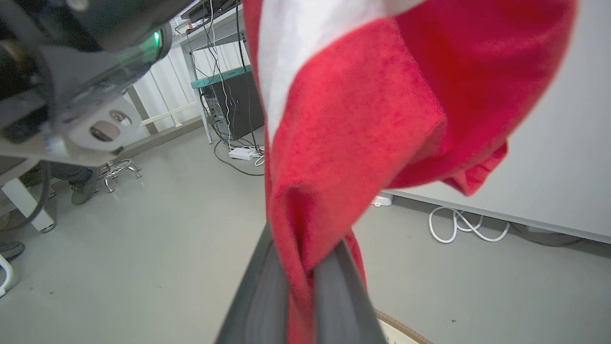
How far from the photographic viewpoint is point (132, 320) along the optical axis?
683mm

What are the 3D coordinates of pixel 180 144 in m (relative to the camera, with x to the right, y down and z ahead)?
(-1.191, -0.261, 2.223)

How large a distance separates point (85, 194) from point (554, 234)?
2322 mm

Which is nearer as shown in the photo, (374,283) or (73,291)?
(374,283)

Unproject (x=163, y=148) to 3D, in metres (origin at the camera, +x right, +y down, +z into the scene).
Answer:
(-1.378, -0.223, 2.251)

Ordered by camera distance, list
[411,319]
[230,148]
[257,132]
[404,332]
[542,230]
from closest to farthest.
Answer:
[404,332] → [411,319] → [542,230] → [230,148] → [257,132]

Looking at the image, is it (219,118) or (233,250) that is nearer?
(233,250)

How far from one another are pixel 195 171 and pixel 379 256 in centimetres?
131.5

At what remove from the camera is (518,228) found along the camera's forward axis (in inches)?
25.32

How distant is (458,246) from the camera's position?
652mm

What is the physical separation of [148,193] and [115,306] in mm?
837

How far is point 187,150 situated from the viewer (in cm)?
199.9

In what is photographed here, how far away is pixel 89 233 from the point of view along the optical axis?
1194 mm

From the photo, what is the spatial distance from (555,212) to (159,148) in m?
2.698

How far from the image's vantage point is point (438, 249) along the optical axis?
657mm

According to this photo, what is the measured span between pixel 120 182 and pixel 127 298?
4.324 feet

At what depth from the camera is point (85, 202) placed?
156.7 cm

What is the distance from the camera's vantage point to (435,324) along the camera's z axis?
1.644ft

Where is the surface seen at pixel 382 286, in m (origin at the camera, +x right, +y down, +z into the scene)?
(0.195, 0.294, 0.605)

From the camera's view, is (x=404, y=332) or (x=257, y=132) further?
(x=257, y=132)

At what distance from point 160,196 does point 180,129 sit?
4.203 feet

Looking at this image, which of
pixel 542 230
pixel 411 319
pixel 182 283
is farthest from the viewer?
pixel 182 283

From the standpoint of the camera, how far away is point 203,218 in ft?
3.507
